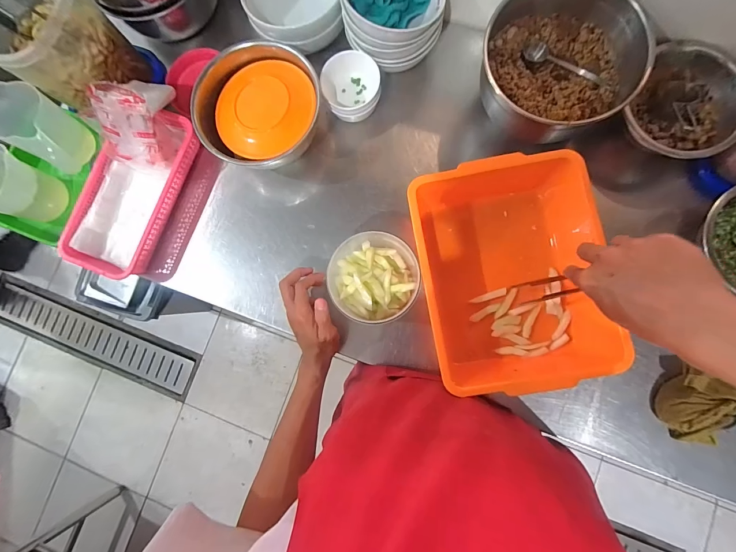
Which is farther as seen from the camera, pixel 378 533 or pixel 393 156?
pixel 393 156

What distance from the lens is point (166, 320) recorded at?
1.411 m

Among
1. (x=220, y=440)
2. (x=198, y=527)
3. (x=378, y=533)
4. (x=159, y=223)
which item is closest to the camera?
(x=378, y=533)

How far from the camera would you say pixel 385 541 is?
0.205 metres

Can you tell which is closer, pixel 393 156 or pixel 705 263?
pixel 705 263

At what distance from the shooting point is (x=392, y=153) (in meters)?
0.569

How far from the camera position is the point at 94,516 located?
1.192 metres

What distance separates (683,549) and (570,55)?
161.9 cm

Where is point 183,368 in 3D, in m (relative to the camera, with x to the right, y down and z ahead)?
(-0.784, 0.393, 1.426)

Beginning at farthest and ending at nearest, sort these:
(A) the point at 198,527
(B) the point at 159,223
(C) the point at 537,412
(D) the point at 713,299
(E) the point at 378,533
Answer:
(B) the point at 159,223 > (C) the point at 537,412 > (A) the point at 198,527 > (D) the point at 713,299 > (E) the point at 378,533

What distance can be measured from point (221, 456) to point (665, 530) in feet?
5.466

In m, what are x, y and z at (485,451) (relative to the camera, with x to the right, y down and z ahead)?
(0.102, 0.151, 0.290)

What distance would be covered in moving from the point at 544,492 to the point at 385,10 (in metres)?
0.607

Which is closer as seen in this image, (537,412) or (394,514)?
(394,514)

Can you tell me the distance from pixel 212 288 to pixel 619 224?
698 mm

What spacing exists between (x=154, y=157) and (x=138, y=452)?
137.7 cm

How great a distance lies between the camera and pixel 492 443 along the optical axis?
1.002 feet

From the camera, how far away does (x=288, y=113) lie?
1.649 ft

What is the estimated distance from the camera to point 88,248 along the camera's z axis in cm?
56.0

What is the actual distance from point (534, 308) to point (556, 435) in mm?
187

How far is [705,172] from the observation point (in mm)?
512

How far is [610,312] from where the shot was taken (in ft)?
0.952

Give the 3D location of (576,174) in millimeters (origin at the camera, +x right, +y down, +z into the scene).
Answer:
(277, -135, 446)
